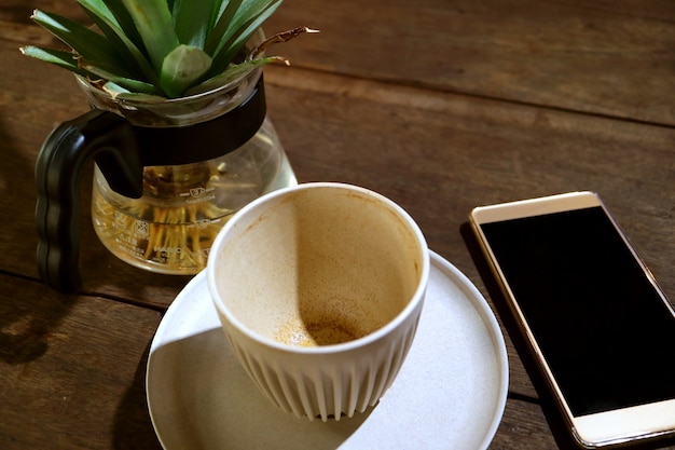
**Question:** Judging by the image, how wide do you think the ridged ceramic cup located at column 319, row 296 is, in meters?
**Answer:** 0.100 meters

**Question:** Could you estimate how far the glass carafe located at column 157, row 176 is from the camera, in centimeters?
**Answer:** 53.5 centimeters

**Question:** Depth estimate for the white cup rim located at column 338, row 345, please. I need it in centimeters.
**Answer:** 39.6 centimeters

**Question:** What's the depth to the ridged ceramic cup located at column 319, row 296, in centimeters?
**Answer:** 49.5 centimeters

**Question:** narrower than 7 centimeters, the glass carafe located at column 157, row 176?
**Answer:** nope

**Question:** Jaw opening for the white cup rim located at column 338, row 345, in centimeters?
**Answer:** 9.1 centimeters

